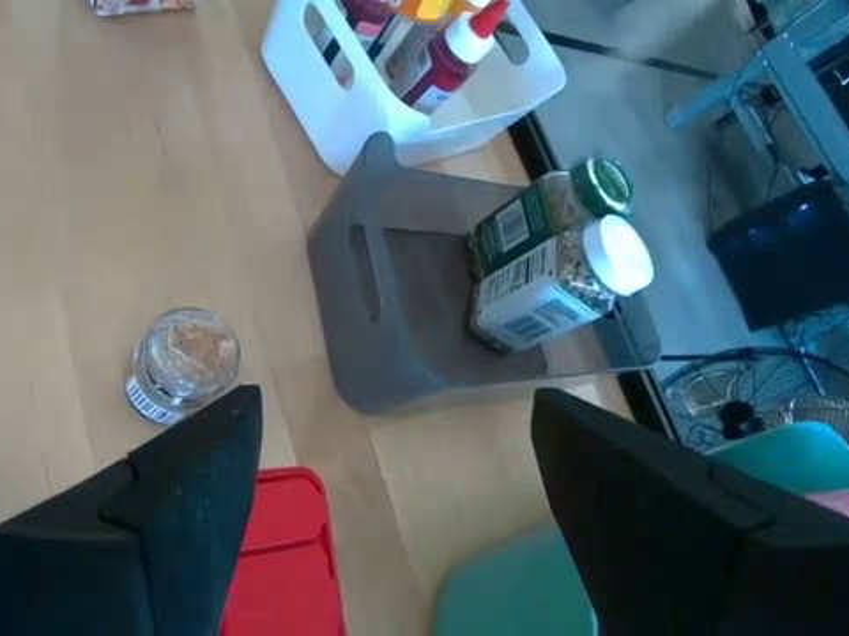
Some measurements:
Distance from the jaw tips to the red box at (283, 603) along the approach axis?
4.3 centimeters.
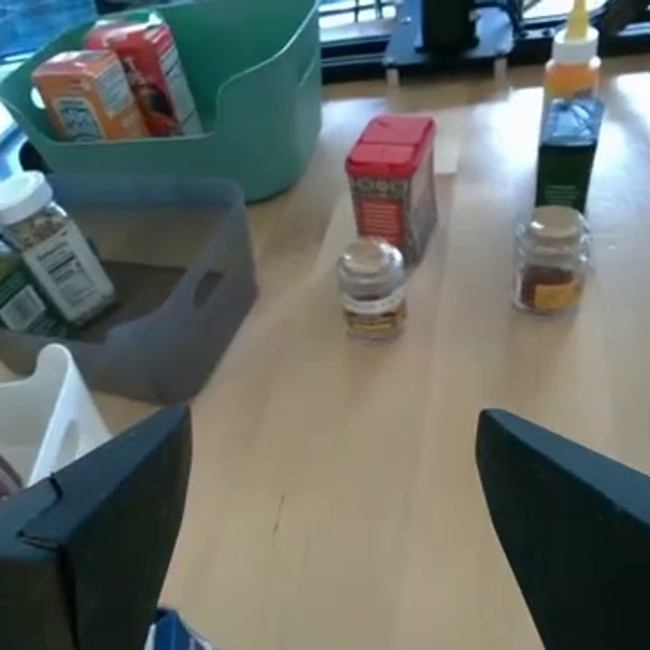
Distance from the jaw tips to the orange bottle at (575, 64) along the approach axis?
33.9 centimeters.
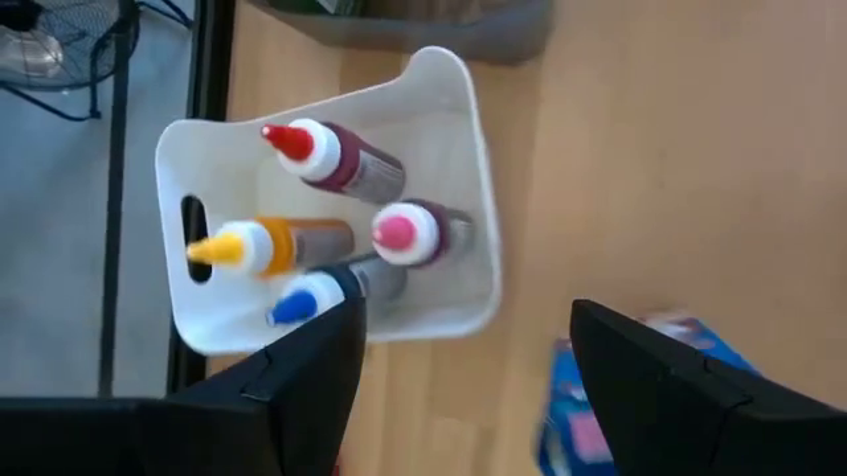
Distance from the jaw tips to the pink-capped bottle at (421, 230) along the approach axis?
8.1 centimeters.
